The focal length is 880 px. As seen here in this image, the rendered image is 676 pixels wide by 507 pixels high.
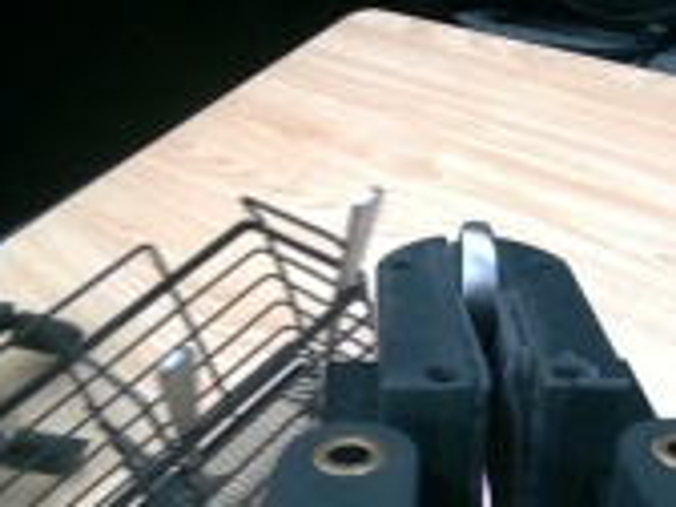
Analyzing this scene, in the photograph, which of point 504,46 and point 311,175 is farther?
point 504,46

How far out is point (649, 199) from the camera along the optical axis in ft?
1.77

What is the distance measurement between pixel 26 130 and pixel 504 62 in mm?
979

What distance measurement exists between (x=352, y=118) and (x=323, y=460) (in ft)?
2.09

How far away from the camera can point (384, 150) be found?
2.121 ft

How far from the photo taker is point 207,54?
1622 millimetres

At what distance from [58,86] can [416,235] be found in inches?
41.51

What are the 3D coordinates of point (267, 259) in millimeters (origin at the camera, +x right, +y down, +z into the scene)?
(-45, 4, 586)

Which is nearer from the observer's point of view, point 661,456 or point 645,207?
point 661,456

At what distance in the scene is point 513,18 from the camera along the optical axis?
6.081 feet

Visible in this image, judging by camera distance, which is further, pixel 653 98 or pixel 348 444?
pixel 653 98

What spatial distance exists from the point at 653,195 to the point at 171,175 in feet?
1.19

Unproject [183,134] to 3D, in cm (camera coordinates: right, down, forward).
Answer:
(-12.7, -9.9, 73.7)

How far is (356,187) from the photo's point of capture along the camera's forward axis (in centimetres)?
62.2

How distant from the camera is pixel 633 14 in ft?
5.79

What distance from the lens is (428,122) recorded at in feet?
2.18

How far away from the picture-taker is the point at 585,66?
672 mm
